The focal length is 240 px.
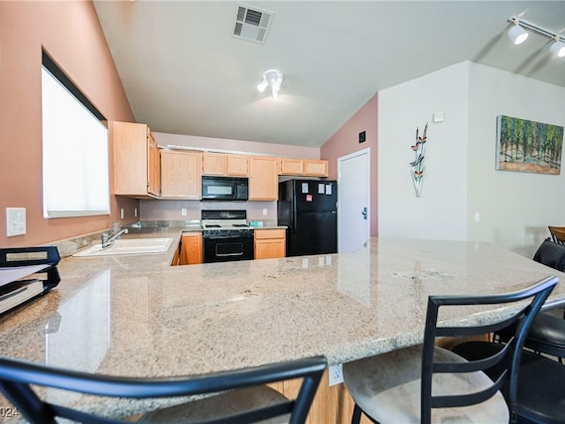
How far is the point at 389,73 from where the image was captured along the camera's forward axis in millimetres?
2871

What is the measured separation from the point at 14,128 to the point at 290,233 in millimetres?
3165

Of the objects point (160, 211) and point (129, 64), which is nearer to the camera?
point (129, 64)

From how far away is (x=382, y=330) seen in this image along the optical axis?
22.3 inches

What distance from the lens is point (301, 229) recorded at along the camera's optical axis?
149 inches

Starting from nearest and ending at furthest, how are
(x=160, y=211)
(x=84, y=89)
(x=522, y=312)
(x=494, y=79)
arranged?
(x=522, y=312), (x=84, y=89), (x=494, y=79), (x=160, y=211)

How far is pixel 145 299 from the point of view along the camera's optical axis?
2.40 ft

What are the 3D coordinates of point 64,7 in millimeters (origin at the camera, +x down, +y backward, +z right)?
(-1241, -1416, -1327)

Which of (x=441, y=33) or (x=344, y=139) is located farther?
(x=344, y=139)

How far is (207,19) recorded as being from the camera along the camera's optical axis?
83.6 inches

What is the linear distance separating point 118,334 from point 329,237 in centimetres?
365

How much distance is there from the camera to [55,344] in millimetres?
483

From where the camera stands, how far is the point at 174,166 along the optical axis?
3483 mm

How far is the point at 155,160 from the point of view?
2.90 m

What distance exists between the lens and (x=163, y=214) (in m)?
3.78

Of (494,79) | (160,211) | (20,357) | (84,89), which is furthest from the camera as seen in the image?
(160,211)

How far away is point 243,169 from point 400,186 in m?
2.32

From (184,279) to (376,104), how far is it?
11.0 feet

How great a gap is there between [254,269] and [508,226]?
340 cm

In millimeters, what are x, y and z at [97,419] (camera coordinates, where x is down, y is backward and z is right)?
(280, -314, -249)

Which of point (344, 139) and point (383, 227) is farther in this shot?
point (344, 139)

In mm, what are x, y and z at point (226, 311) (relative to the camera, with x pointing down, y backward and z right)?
(275, -649, -154)

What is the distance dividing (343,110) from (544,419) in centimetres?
363
